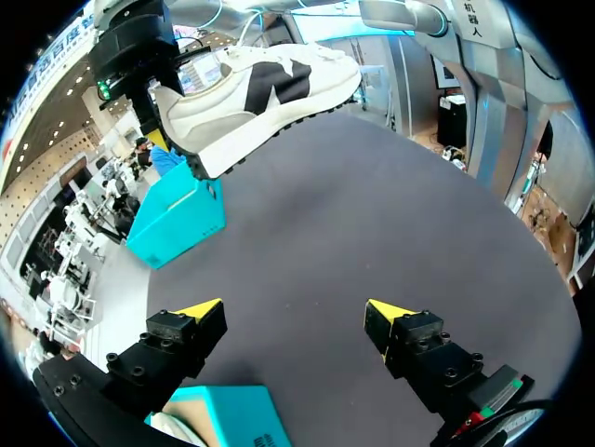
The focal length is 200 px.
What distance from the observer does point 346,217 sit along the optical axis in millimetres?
413

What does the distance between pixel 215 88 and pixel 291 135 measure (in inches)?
27.74

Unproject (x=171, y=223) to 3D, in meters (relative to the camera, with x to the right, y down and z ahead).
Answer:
(-0.329, -0.011, 0.447)

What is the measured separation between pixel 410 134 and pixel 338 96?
6.913ft

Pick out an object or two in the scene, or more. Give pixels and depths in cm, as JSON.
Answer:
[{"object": "shoe", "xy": [251, 93], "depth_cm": 16.3}]

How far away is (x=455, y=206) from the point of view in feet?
1.08

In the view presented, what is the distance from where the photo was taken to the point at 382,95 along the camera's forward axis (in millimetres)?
2146

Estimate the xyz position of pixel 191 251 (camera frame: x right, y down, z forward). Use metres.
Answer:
(-0.303, 0.068, 0.510)

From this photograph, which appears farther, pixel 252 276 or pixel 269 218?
pixel 269 218

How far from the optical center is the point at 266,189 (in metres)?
0.58

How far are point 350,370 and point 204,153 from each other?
33.9cm

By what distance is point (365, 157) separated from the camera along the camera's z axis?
1.736 feet

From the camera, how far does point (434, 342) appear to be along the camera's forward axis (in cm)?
5.3

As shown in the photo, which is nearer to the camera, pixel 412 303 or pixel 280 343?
pixel 412 303

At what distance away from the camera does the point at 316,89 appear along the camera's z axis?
7.42 inches

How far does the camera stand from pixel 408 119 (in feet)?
5.18

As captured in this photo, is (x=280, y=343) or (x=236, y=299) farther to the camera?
(x=236, y=299)

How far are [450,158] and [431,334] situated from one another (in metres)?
2.08
